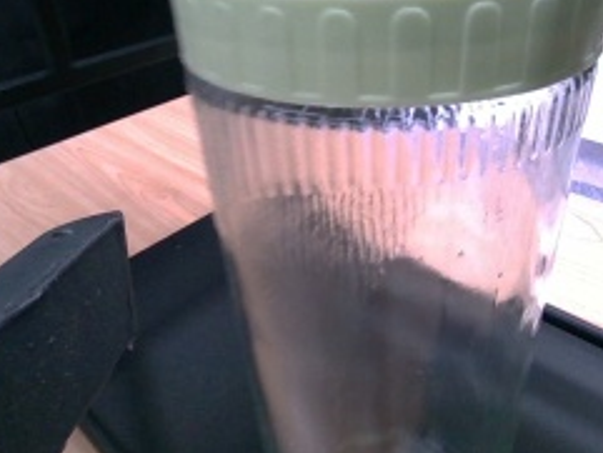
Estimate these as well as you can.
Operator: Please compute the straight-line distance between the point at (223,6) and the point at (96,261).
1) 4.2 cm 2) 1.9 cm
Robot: 1
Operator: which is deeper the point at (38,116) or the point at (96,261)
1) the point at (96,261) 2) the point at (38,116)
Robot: 2
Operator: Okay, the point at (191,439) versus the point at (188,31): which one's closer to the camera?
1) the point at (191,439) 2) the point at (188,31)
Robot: 2
